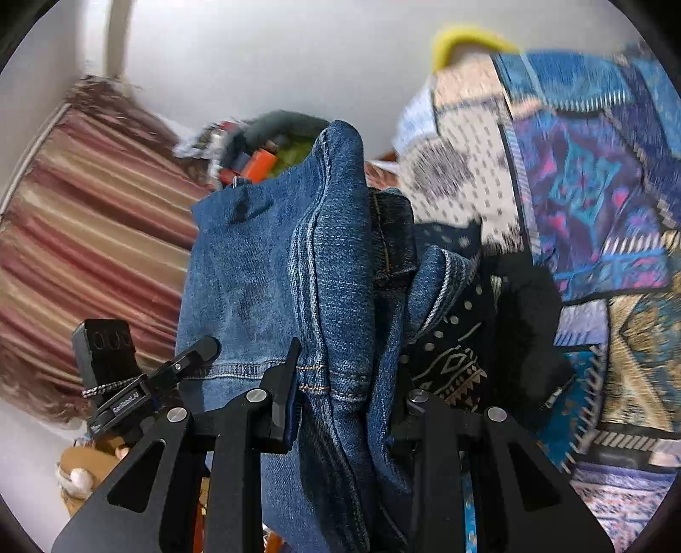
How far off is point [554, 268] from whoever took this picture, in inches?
About 7.6 inches.
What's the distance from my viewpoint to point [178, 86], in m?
About 1.119 meters.
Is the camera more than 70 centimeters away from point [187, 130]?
Yes.
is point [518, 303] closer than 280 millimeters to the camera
Yes.
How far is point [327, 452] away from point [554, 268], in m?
About 0.260 meters.
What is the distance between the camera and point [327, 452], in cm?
About 8.1 centimeters.
